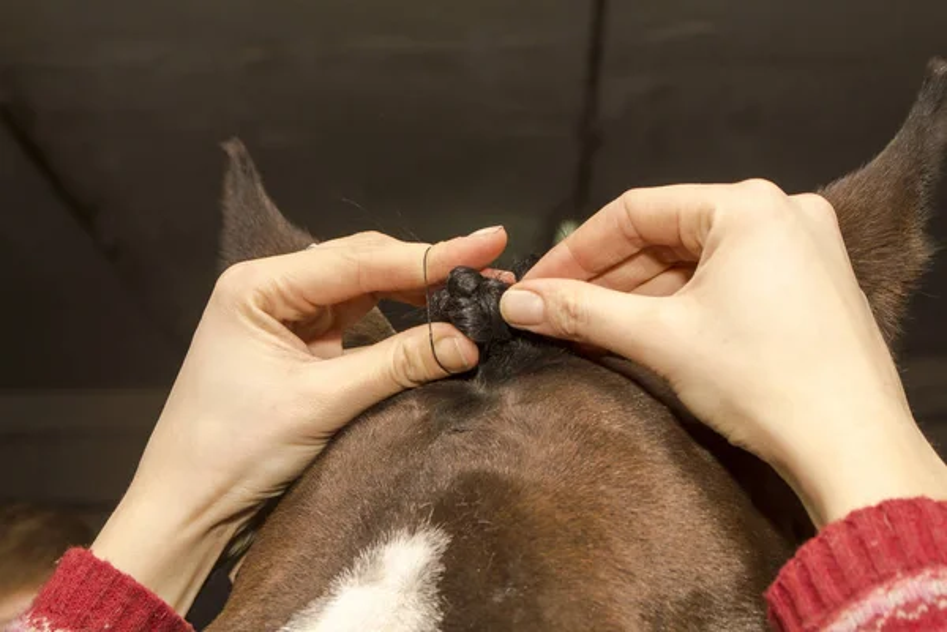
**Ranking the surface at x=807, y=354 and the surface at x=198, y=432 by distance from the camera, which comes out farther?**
the surface at x=198, y=432

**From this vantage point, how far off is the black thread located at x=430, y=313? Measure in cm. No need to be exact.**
around 43cm

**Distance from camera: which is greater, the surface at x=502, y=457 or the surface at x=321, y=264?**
the surface at x=321, y=264

